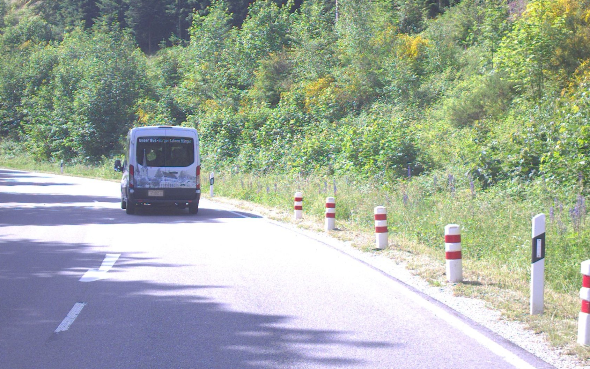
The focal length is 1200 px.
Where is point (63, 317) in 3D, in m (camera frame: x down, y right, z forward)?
(1.31, -2.31, 11.92)

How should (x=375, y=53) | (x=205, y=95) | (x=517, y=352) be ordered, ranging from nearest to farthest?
(x=517, y=352) < (x=375, y=53) < (x=205, y=95)

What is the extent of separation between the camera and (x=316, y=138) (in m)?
52.2

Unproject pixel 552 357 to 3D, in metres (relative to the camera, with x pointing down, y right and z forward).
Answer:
(1.38, 2.08, 9.65)

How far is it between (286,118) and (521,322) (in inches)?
1911

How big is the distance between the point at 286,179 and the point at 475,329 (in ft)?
116

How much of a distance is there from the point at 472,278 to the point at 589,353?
5339 mm

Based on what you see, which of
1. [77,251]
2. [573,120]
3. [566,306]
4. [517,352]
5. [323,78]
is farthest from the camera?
[323,78]

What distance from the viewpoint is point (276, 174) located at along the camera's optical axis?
174 feet

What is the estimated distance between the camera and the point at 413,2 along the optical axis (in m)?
67.4

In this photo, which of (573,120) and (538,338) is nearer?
(538,338)

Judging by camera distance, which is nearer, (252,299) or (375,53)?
(252,299)

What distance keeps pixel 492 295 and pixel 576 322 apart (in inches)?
80.8

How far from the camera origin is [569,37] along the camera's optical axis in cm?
3949

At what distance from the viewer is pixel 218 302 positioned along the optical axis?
13.1 meters

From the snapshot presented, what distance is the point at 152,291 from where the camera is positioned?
559 inches

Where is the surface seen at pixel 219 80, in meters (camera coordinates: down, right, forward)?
(-6.37, -4.65, 74.01)

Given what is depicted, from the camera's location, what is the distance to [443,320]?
11720 millimetres

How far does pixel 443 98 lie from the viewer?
50997mm

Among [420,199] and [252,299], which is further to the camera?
[420,199]

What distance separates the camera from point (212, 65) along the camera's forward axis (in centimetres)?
7412

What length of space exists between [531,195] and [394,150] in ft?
38.1

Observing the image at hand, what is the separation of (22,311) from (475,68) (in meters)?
42.4
